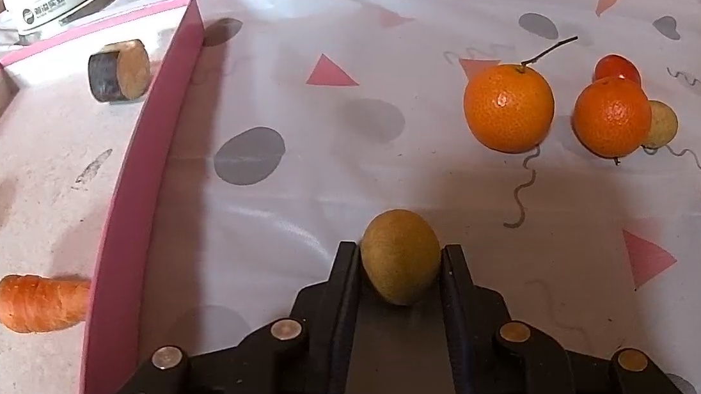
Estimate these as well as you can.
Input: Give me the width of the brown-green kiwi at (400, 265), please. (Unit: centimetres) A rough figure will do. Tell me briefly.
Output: Just about 2 cm.
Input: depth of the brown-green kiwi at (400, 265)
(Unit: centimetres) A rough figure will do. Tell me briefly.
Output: About 10 cm from the camera.
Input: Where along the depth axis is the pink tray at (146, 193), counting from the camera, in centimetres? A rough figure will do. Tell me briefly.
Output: Somewhere near 12 cm.
